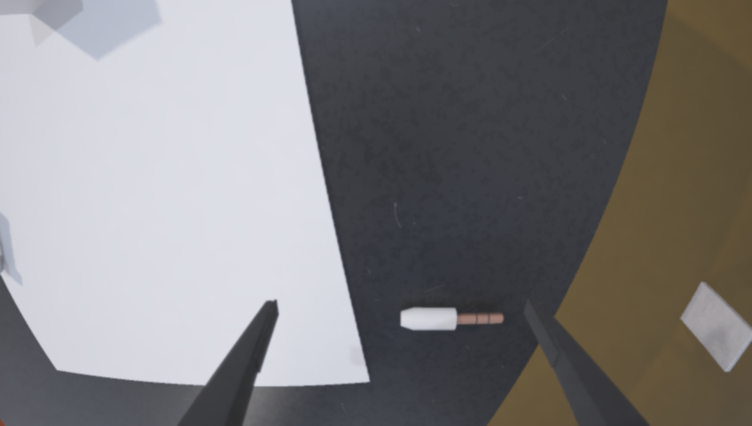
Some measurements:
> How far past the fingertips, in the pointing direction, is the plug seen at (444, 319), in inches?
3.0 inches
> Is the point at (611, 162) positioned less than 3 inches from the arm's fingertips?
no
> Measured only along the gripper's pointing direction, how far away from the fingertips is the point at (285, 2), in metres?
0.084 metres
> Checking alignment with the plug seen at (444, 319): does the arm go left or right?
right
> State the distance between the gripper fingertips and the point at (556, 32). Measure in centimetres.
14.7 centimetres
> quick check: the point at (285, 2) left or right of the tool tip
left
